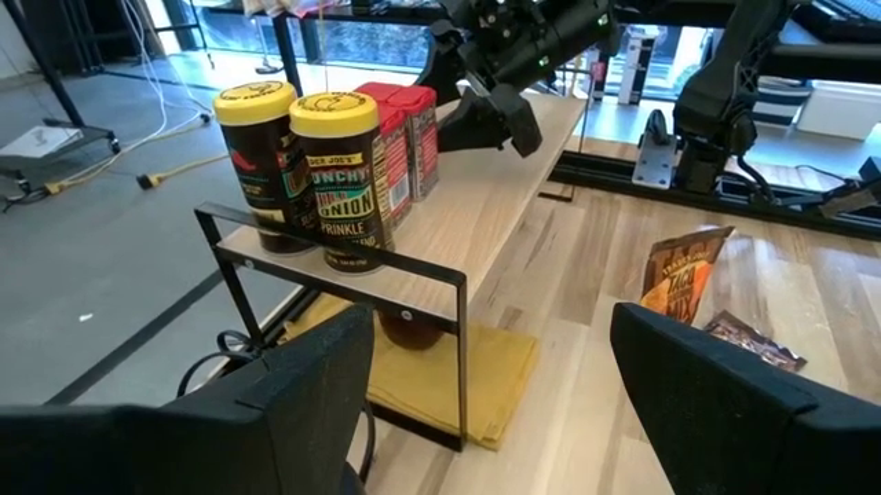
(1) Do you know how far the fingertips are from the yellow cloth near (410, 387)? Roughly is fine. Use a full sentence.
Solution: The separation between the fingertips and the yellow cloth near (410, 387) measures 30 cm.
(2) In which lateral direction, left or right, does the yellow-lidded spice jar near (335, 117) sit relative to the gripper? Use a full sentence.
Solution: Aligning the TCP with the yellow-lidded spice jar near (335, 117) requires a shift to the left.
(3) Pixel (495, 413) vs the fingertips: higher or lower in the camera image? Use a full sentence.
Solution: In the camera image, pixel (495, 413) appears lower than the fingertips.
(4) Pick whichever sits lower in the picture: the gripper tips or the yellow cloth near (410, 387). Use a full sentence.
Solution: The yellow cloth near (410, 387) is lower in the picture.
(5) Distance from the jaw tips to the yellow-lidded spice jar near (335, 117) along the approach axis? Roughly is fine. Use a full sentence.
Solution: In the gripper's forward direction, the gap from the tips to the yellow-lidded spice jar near (335, 117) measures 15 cm.
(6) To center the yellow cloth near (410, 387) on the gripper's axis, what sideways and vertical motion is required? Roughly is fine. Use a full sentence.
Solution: The in-plane displacement from the gripper axis to the yellow cloth near (410, 387) amounts to 4 cm left and 19 cm down.
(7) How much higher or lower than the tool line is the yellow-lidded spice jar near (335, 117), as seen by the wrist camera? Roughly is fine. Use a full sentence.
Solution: Measured in the wrist cam image, the yellow-lidded spice jar near (335, 117)'s vertical distance from the end effector's aim line is 4 cm up.
